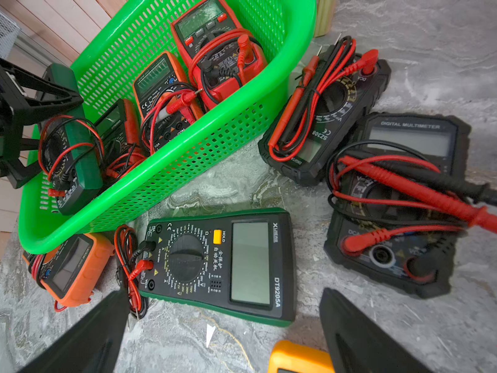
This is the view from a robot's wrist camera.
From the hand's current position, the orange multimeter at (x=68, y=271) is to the left.
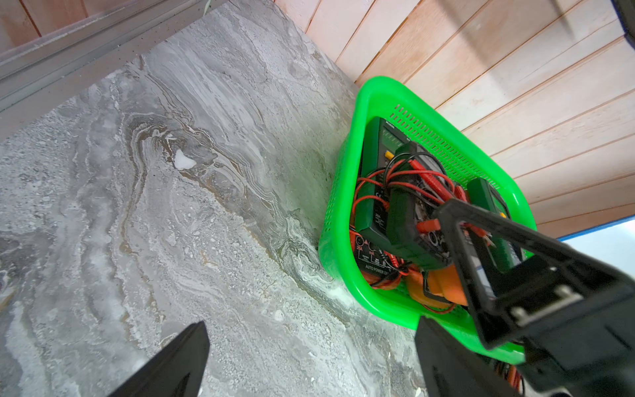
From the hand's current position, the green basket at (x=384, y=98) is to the right.
